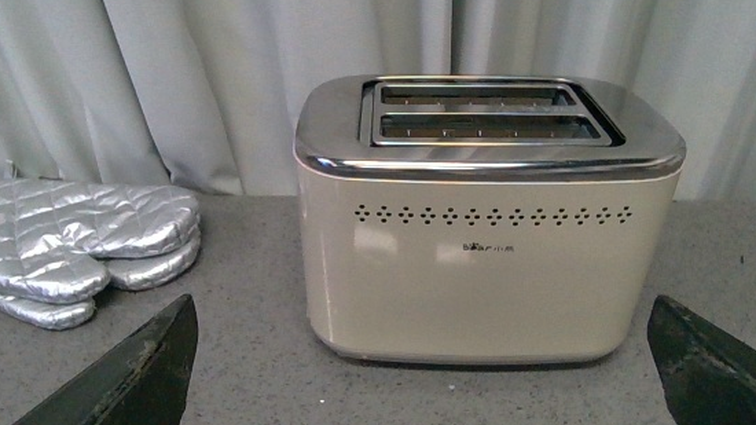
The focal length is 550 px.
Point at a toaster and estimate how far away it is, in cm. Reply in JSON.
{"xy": [481, 213], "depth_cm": 32.9}
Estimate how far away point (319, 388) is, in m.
0.396
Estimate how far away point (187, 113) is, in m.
0.558
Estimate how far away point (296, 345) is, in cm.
43.0
